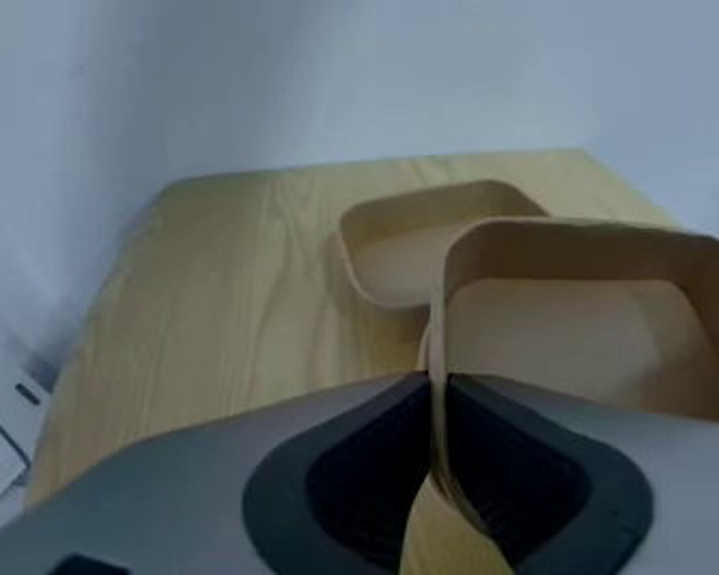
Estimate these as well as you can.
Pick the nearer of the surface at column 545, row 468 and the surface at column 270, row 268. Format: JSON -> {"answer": "surface at column 545, row 468"}
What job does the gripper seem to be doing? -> Moving a container
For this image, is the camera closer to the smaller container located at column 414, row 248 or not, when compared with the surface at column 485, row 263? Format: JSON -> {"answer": false}
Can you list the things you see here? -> Two tan open containers, a wood-grain tabletop, a pale wall and a gripper with dark finger pads.
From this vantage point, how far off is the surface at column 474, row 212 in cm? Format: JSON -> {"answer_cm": 28.1}
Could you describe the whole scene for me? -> A gripper with dark pads is pinching the wall of a tan, open container above a light wood-grain tabletop. Another tan container rests on the table behind it. A plain pale wall fills the background, and the lighting is dim and bluish.
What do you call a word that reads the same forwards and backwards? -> A palindrome
